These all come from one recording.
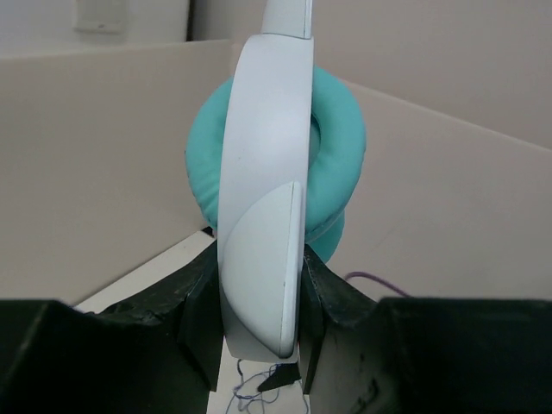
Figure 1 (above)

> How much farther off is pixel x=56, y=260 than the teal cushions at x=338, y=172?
The gap is 51.5 cm.
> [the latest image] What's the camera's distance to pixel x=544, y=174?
Its depth is about 59.0 cm.
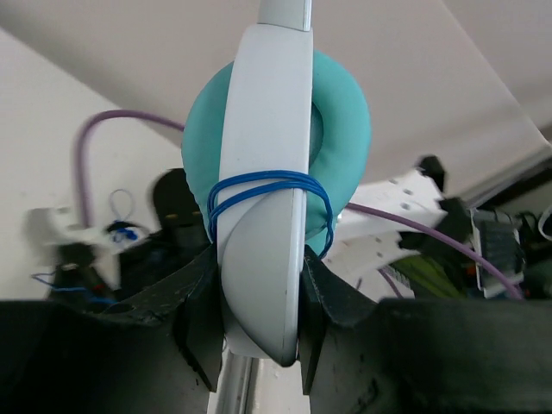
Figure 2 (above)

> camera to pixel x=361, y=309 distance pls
Close to 7.6 cm.
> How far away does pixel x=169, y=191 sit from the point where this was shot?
Somewhere near 29.2 cm.
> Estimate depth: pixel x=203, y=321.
Around 8.8 cm.
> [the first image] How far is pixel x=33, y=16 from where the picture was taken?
I'd estimate 46.7 cm.
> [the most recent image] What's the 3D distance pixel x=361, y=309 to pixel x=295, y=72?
It comes to 8.1 cm.
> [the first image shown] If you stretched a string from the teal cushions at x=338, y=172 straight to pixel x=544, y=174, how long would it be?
64.5 cm
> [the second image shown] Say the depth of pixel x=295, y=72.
Looks like 11.5 cm.
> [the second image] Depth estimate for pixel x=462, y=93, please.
65.3 cm from the camera.
